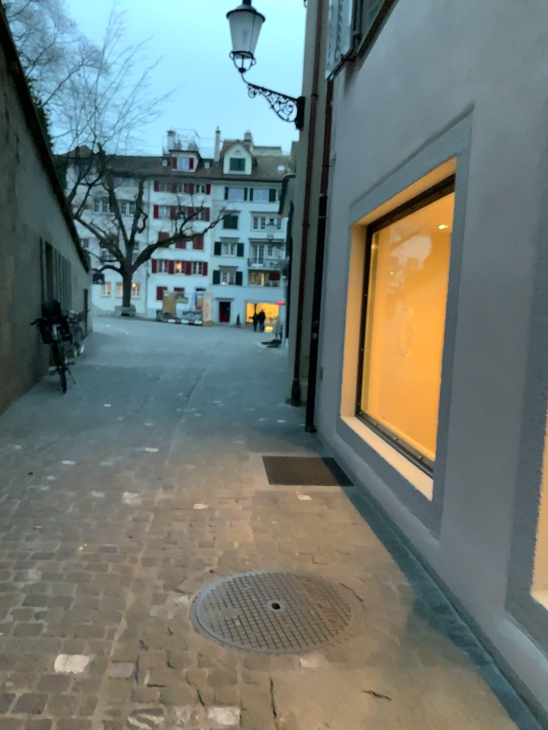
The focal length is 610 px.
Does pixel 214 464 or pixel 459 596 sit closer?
pixel 459 596

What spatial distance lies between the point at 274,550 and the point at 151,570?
661 millimetres

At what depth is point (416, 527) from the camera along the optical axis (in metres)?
3.17

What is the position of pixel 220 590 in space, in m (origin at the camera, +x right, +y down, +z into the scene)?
(-0.24, 1.05, 2.76)

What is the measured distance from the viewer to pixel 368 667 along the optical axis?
2.22 metres

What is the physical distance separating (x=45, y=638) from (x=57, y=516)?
1.30 m

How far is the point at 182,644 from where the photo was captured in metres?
2.33

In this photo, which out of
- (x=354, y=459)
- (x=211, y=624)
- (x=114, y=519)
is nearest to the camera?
(x=211, y=624)

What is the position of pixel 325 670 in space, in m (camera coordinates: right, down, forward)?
(0.19, 1.12, 2.19)

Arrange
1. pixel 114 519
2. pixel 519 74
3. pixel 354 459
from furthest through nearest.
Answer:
pixel 354 459 → pixel 114 519 → pixel 519 74

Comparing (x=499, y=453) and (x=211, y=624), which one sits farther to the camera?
(x=211, y=624)

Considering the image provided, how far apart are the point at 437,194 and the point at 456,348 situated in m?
1.14

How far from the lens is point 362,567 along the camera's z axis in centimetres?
306

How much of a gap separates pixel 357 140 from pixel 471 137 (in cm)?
249

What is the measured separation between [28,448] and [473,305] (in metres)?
3.68

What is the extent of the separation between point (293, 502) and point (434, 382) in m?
1.21

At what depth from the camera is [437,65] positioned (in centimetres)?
314

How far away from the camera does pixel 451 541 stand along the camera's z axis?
2705 millimetres

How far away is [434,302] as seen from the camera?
376 centimetres

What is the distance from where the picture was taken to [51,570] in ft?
9.37

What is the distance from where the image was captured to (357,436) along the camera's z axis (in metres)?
4.59

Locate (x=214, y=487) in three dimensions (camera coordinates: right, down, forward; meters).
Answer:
(-0.41, 0.92, 4.32)

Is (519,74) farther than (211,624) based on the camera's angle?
No
